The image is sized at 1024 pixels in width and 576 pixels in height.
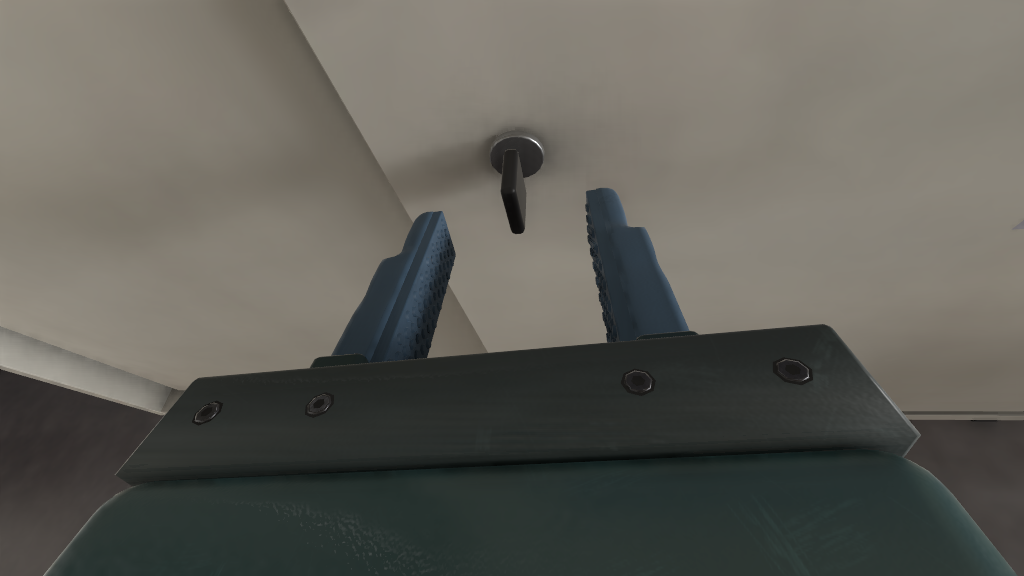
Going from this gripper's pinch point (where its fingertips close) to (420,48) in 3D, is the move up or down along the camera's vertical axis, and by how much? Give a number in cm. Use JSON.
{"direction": "up", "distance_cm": 6.0}

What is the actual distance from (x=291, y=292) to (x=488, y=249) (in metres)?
0.22

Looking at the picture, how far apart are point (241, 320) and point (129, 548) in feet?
1.40

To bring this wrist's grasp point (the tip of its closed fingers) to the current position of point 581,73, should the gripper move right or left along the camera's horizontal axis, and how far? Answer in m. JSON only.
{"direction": "right", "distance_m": 0.023}

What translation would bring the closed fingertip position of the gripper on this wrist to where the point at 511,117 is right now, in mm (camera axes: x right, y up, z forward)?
(-2, 45, 12)

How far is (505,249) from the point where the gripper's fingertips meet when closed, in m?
0.09

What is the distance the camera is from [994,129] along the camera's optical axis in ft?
0.52

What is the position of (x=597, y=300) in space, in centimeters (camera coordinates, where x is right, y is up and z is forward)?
(6.0, -0.9, 28.4)

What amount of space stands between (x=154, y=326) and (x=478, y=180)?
0.45m

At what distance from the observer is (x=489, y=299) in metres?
0.29

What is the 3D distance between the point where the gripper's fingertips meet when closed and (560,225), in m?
0.07

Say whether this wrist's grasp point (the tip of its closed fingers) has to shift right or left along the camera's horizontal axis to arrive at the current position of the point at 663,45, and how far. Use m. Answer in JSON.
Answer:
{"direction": "right", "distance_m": 0.049}

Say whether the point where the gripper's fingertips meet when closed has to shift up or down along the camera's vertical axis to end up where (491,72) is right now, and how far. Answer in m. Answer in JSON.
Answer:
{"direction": "up", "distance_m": 0.055}

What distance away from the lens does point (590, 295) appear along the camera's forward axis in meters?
0.28

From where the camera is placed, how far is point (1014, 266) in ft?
0.75

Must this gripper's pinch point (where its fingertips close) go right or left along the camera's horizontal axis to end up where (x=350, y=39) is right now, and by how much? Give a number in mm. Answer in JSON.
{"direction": "left", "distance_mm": 57}

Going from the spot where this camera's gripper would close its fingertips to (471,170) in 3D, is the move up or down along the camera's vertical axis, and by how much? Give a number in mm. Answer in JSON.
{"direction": "up", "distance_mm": 31}

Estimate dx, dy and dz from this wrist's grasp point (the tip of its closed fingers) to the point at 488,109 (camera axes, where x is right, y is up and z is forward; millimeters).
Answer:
(-11, 47, 9)

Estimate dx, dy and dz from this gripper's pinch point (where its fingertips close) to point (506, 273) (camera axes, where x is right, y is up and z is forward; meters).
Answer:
(-0.005, -0.014, 0.109)

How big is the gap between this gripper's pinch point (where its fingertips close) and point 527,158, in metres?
0.04
